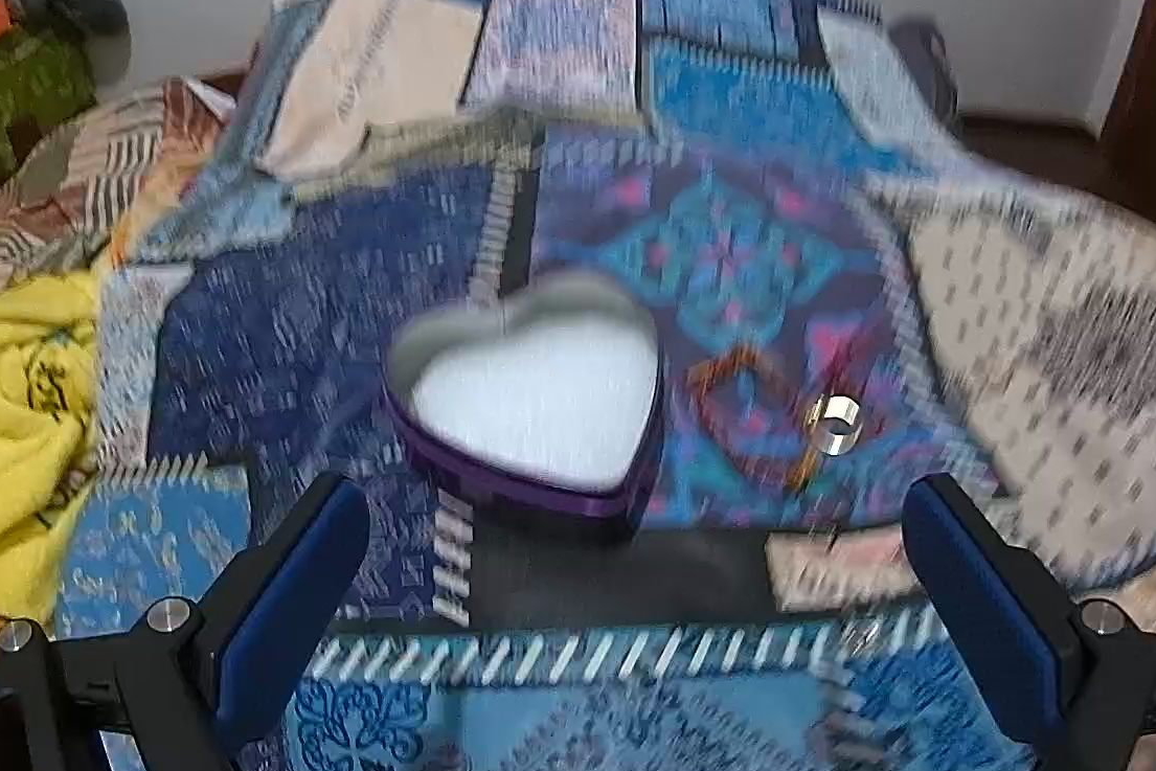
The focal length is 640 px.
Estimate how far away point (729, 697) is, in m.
0.158
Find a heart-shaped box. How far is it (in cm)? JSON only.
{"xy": [524, 494], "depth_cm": 18.6}
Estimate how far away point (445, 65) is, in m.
0.585
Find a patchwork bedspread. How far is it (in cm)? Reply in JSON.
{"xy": [529, 764], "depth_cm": 14.1}
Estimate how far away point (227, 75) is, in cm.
78.8
